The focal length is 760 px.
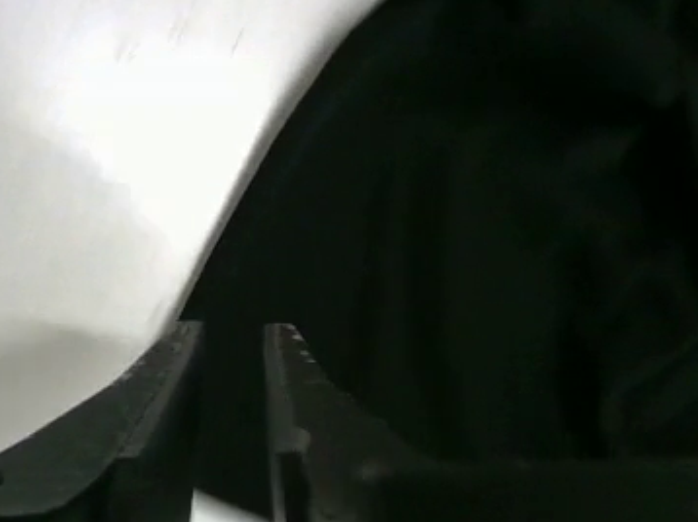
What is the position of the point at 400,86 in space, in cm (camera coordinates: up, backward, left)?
(4.8, -21.3, -1.4)

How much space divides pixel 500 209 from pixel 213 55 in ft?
0.333

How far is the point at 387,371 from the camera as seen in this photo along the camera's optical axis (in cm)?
21.7

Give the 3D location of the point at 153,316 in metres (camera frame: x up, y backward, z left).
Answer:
(-0.013, -0.178, 0.047)

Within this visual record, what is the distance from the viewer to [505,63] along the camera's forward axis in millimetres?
234

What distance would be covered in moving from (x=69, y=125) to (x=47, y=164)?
1.0 cm

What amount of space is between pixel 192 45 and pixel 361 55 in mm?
49

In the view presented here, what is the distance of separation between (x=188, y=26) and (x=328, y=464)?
0.132 m

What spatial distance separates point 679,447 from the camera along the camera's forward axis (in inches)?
11.55

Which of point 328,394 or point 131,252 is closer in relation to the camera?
point 328,394

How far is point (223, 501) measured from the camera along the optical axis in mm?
189

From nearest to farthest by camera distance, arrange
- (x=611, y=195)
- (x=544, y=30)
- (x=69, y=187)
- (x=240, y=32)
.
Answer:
(x=69, y=187) < (x=240, y=32) < (x=544, y=30) < (x=611, y=195)

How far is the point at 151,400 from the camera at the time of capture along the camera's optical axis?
10.0 cm

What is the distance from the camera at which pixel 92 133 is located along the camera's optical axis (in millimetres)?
167

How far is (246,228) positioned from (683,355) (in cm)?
18.5

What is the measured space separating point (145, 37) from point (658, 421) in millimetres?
224

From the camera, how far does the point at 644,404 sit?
28.3cm

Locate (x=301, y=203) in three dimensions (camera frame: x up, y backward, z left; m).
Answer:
(0.015, -0.198, 0.013)

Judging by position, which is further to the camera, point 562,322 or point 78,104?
point 562,322

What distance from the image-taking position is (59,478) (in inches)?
2.87

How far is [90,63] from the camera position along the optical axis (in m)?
0.166

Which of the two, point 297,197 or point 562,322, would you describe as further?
point 562,322

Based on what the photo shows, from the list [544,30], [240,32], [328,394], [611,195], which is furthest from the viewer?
[611,195]
